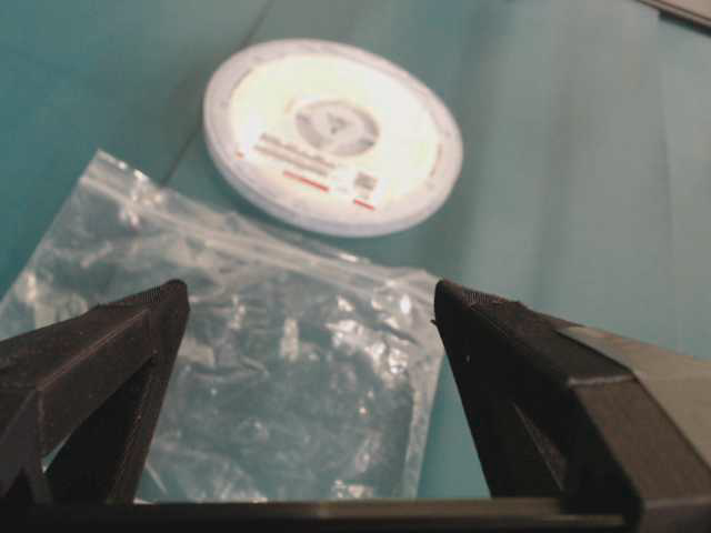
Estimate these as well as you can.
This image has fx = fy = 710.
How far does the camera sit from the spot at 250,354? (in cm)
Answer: I'd say 35.3 cm.
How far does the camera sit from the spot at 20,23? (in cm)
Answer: I'd say 46.2 cm.
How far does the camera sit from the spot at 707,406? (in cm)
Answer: I'd say 8.3 cm.
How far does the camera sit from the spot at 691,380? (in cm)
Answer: I'd say 8.8 cm.
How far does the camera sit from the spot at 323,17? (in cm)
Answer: I'd say 53.7 cm.
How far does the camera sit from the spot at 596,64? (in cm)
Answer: I'd say 57.9 cm.
